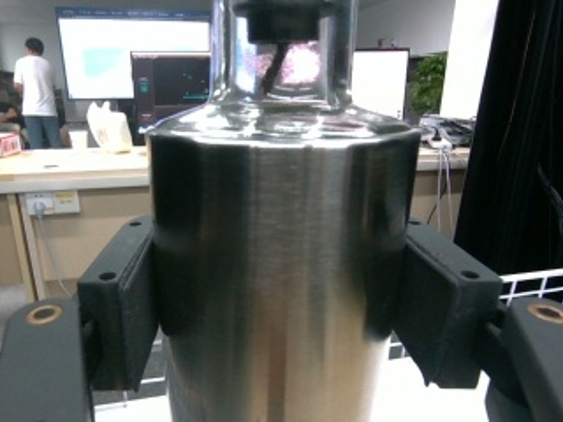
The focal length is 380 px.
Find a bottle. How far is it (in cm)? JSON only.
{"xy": [284, 166], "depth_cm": 6.1}
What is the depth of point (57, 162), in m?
1.422
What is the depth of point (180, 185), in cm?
6.8
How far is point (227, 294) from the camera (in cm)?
6.9
